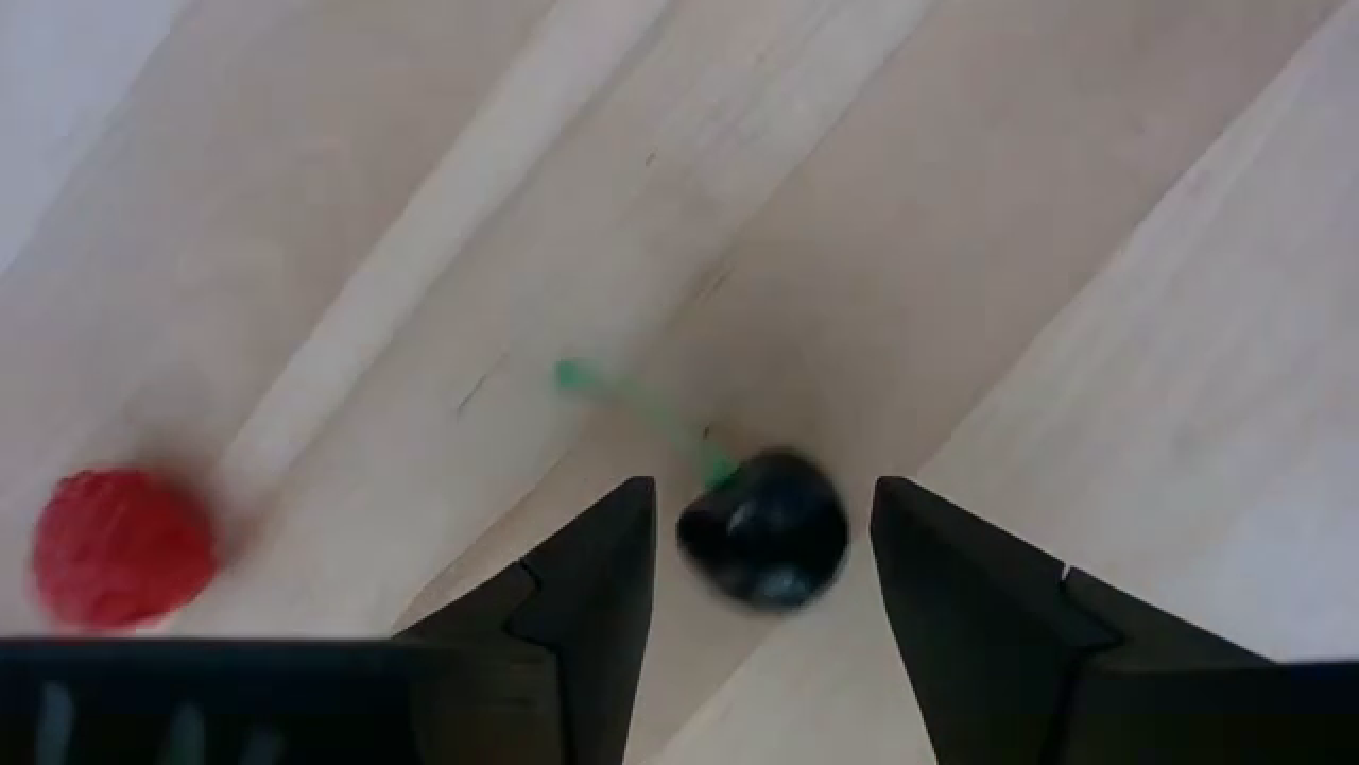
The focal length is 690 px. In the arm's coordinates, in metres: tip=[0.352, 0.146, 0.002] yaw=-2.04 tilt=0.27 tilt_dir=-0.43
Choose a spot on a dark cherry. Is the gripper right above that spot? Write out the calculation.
Dark cherry: pixel (767, 530)
Where the gripper would land: (749, 509)
Gap right in the picture ≈ 0.002 m
Gap up in the picture ≈ -0.001 m
Picture right, in the arm's axes = (cos(yaw), sin(yaw)) = (cos(-2.04), sin(-2.04)) = (-0.452, -0.892)
Picture up, in the arm's axes = (-sin(yaw), cos(yaw)) = (0.892, -0.452)
Move = gap right × picture right + gap up × picture up = 0.002 × (-0.452, -0.892) + (-0.001) × (0.892, -0.452) = (-0.002, -0.001) m
Target = tip + move = (0.352, 0.146) + (-0.002, -0.001) = (0.350, 0.145) m
Distance to move = √((-0.002)² + (-0.001)²) = 0.002 m
Lined up (within 0.02 m)? 0.002 < 0.02, so yes
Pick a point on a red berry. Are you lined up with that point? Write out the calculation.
Red berry: pixel (124, 547)
Where the gripper would land: (749, 509)
Gap right in the picture ≈ -0.094 m
Gap up in the picture ≈ -0.004 m
Picture right, in the arm's axes = (cos(yaw), sin(yaw)) = (cos(-2.04), sin(-2.04)) = (-0.452, -0.892)
Picture up, in the arm's axes = (-sin(yaw), cos(yaw)) = (0.892, -0.452)
Move = gap right × picture right + gap up × picture up = -0.094 × (-0.452, -0.892) + (-0.004) × (0.892, -0.452) = (0.039, 0.086) m
Target = tip + move = (0.352, 0.146) + (0.039, 0.086) = (0.391, 0.232) m
Distance to move = √(0.039² + 0.086²) = 0.094 m
Lined up (within 0.02 m)? 0.094 ≥ 0.02, so no
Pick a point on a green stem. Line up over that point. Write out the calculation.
Green stem: pixel (633, 404)
Where the gripper would land: (749, 509)
Gap right in the picture ≈ -0.018 m
Gap up in the picture ≈ 0.016 m
Picture right, in the arm's axes = (cos(yaw), sin(yaw)) = (cos(-2.04), sin(-2.04)) = (-0.452, -0.892)
Picture up, in the arm's axes = (-sin(yaw), cos(yaw)) = (0.892, -0.452)
Move = gap right × picture right + gap up × picture up = -0.018 × (-0.452, -0.892) + 0.016 × (0.892, -0.452) = (0.022, 0.009) m
Target = tip + move = (0.352, 0.146) + (0.022, 0.009) = (0.374, 0.155) m
Distance to move = √(0.022² + 0.009²) = 0.024 m
Lined up already (within 0.02 m)? 0.024 ≥ 0.02, so no
